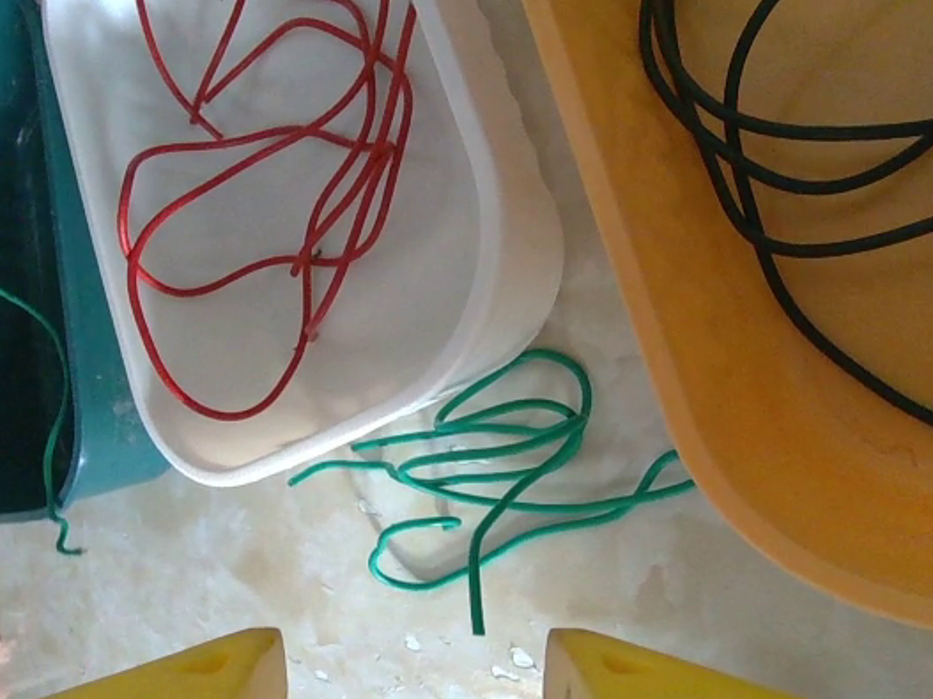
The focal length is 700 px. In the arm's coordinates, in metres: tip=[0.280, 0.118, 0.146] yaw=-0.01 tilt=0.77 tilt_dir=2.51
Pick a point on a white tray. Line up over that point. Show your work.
White tray: pixel (526, 252)
Spot straight below the gripper: (702, 508)
Error right in the image ≈ -0.031 m
Error up in the image ≈ 0.070 m
Image right, in the arm's axes = (cos(yaw), sin(yaw)) = (cos(-0.01), sin(-0.01)) = (1.000, -0.010)
Image up, in the arm's axes = (-sin(yaw), cos(yaw)) = (0.010, 1.000)
Move = error right * image right + error up * image up = -0.031 * (1.000, -0.010) + 0.070 * (0.010, 1.000) = (-0.030, 0.070) m
New position = tip + move = (0.280, 0.118) + (-0.030, 0.070) = (0.250, 0.188) m
Length of the move = sqrt((-0.030)^2 + 0.070^2) = 0.076 m
Lined up to begin with (within 0.02 m)? 0.076 >= 0.02, so no
